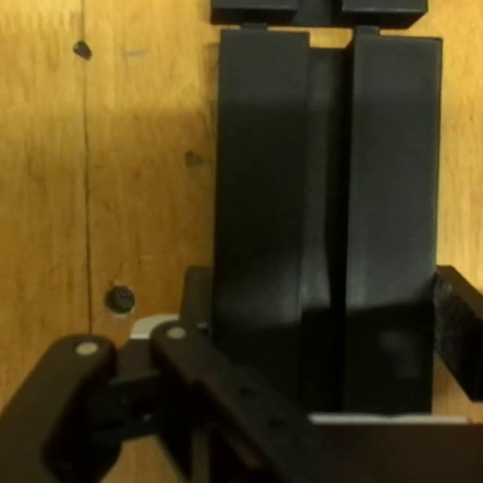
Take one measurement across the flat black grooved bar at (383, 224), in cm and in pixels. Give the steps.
Real span ≈ 2.5 cm
Opposite edges: (347, 224), (436, 226)
Span in the image = √((436 − 347)² + (226 − 224)²) = 89 px
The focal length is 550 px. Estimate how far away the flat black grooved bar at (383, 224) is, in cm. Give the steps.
Distance = focal length × real span / span in the image = 550 × 2.5 / 89 = 15.4 cm
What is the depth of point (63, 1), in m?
0.170
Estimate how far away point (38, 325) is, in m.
0.168
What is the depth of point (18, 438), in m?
0.086
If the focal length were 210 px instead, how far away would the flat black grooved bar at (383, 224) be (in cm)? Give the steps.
Distance = focal length × real span / span in the image = 210 × 2.5 / 89 = 5.9 cm
